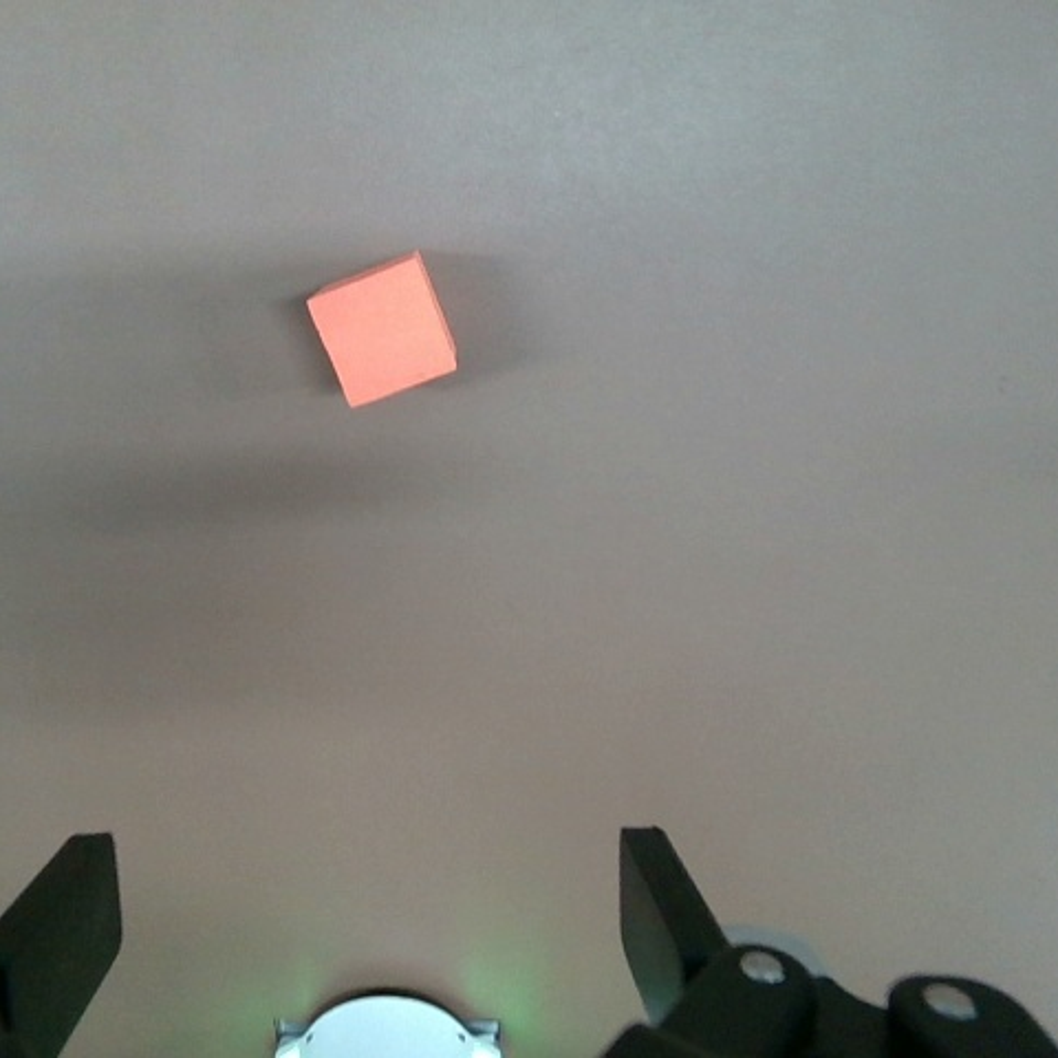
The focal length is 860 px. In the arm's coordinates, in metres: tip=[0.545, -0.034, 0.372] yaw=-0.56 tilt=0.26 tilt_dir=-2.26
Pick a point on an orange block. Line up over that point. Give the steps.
Orange block: pixel (380, 327)
Spot straight below the gripper: (423, 406)
Gap right in the picture ~ -0.021 m
Gap up in the picture ~ 0.052 m
Picture right, in the arm's axes = (cos(yaw), sin(yaw)) = (cos(-0.56), sin(-0.56)) = (0.847, -0.531)
Picture up, in the arm's axes = (-sin(yaw), cos(yaw)) = (0.531, 0.847)
Move = gap right * picture right + gap up * picture up = -0.021 * (0.847, -0.531) + 0.052 * (0.531, 0.847) = (0.010, 0.055) m
New position = tip + move = (0.545, -0.034) + (0.010, 0.055) = (0.555, 0.021) m
Distance to move = sqrt(0.010**2 + 0.055**2) = 0.056 m
Lined up before moving (within 0.02 m)? 0.056 >= 0.02, so no
